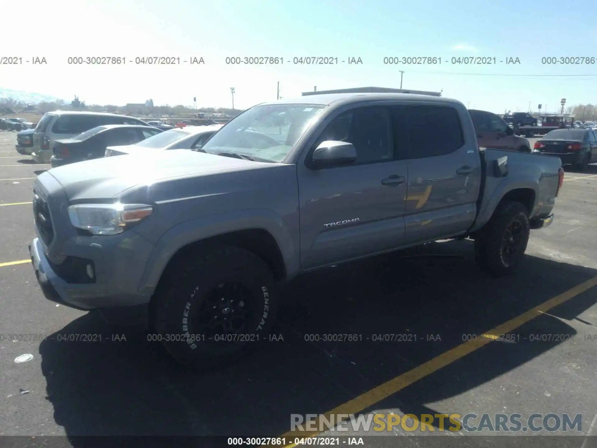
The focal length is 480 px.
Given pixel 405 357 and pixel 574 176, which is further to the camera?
pixel 574 176

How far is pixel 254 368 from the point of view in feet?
11.8

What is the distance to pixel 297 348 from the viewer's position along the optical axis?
393 centimetres

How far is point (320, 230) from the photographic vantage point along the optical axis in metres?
3.89

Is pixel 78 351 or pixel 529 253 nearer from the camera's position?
pixel 78 351

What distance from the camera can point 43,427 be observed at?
2854 mm

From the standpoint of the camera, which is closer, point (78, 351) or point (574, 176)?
point (78, 351)

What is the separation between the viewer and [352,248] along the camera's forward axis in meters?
4.17

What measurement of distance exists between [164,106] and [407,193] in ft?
258

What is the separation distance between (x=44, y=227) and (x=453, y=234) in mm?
3847

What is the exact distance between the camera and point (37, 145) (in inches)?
551

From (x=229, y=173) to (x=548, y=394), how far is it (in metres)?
2.76

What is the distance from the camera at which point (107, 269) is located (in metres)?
2.98

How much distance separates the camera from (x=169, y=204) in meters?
3.11

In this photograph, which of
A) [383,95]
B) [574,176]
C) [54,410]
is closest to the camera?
[54,410]

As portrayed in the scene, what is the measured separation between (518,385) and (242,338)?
2043 millimetres

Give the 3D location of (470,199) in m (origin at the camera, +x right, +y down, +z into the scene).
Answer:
(1.83, -0.26, 5.13)

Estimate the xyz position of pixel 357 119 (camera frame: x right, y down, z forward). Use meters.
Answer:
(0.53, -0.94, 4.32)

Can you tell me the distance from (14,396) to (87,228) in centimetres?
121

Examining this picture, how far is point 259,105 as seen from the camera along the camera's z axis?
5012 millimetres

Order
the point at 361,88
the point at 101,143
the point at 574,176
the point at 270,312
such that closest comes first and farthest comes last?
the point at 270,312 < the point at 361,88 < the point at 101,143 < the point at 574,176

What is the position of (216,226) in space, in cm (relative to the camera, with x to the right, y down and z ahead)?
(-56, 1, 328)

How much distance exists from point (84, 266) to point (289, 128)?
1999mm
